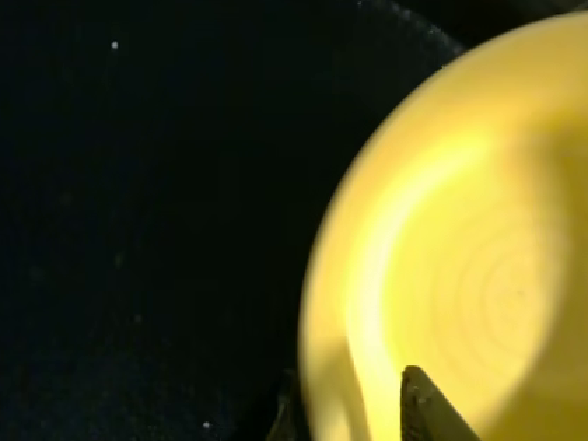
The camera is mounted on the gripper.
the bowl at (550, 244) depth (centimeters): 12.0
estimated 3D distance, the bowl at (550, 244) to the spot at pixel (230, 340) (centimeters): 9.3
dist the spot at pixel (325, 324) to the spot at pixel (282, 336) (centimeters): 2.5
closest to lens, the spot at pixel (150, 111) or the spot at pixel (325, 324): spot at pixel (325, 324)
